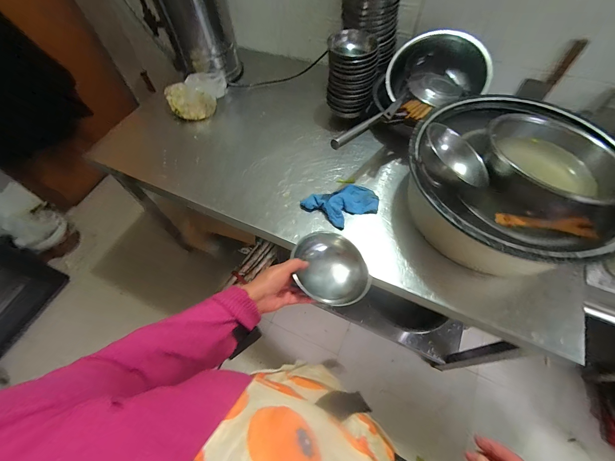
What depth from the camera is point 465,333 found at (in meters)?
1.150

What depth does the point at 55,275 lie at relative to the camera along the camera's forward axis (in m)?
1.507

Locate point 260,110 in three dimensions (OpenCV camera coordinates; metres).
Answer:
(-0.178, -0.457, 1.046)

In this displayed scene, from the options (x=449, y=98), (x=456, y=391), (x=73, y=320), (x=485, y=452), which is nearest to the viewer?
(x=485, y=452)

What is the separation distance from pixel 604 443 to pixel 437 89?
1518mm

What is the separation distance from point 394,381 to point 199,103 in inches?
55.92

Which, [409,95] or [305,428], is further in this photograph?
[409,95]

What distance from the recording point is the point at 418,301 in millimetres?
827

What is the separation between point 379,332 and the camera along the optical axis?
1.336m

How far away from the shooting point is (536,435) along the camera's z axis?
3.697ft

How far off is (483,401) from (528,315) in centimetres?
81.8

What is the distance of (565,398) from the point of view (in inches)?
45.20

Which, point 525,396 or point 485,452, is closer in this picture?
point 485,452

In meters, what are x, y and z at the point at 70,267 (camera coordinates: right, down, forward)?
(-1.455, 0.225, 1.687)

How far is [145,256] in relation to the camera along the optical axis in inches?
68.84

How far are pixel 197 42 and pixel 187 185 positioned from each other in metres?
0.559

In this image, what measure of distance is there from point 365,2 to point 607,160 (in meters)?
0.716

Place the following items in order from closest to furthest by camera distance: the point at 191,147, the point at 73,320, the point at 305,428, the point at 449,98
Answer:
the point at 305,428 → the point at 449,98 → the point at 191,147 → the point at 73,320

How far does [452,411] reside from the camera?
3.848 ft

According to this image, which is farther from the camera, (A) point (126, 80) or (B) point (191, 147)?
(A) point (126, 80)

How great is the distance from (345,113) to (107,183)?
1696 mm

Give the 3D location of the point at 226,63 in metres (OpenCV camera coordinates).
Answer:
(-0.316, -0.654, 1.077)

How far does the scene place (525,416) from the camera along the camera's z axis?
3.788 ft
